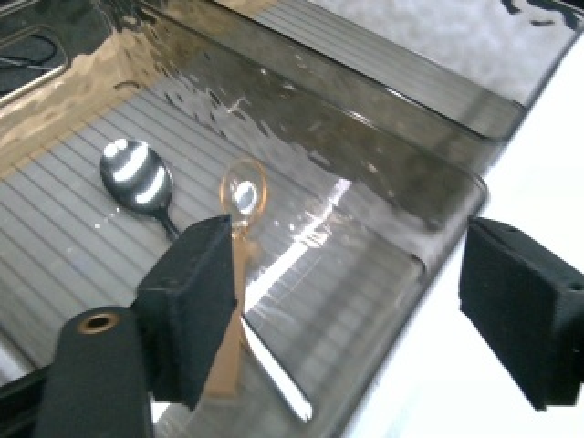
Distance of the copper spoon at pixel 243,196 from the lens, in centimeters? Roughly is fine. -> 24 cm
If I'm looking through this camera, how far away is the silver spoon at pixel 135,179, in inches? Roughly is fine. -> 9 in
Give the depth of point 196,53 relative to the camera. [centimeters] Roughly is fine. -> 23 cm
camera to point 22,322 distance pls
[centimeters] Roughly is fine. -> 20 cm
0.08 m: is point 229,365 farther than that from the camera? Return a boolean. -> True
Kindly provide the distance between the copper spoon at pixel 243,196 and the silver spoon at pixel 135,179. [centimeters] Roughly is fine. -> 6 cm
